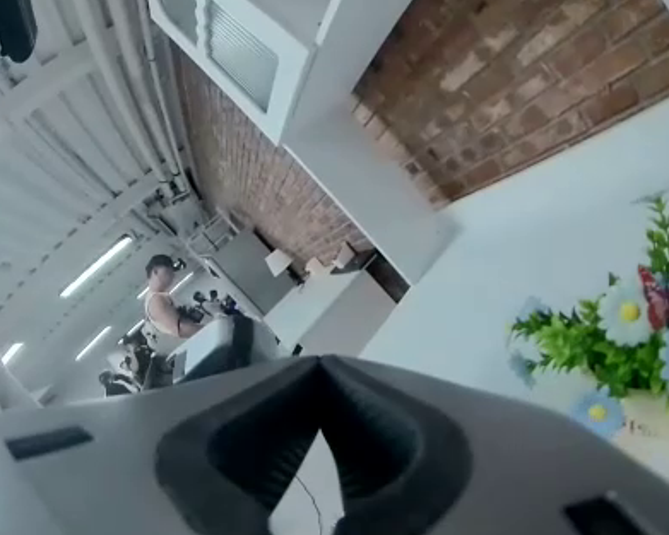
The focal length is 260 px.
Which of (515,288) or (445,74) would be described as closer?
(515,288)

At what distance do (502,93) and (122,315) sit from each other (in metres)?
5.752

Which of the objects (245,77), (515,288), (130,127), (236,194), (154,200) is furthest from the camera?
(154,200)

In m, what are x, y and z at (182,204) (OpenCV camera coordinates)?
(-2.217, -0.877, 3.309)

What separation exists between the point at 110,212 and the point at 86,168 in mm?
860

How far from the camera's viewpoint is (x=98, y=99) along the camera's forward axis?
4.317 feet

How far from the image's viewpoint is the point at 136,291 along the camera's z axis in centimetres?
389.4

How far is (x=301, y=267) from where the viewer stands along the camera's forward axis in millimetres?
2494

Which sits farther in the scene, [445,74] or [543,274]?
[445,74]

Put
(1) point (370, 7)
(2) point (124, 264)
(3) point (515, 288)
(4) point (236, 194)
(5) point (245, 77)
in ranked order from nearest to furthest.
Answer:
(1) point (370, 7)
(3) point (515, 288)
(5) point (245, 77)
(4) point (236, 194)
(2) point (124, 264)

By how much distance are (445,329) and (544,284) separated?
0.640ft

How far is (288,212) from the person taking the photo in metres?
1.781

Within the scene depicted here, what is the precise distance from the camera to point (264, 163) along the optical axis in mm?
1484

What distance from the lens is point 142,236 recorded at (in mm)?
3516

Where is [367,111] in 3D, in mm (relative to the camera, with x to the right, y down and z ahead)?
(111, -492, 729)

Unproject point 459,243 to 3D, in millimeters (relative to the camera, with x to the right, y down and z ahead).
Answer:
(348, -60, 685)

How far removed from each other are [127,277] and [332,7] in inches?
203.49

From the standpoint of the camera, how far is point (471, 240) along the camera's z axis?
655mm

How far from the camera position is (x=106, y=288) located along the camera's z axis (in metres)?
3.667

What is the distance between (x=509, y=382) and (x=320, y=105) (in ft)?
2.167

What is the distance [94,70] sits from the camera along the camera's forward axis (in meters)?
1.075

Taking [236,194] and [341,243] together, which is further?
[236,194]

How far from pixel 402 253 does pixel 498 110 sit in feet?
1.414
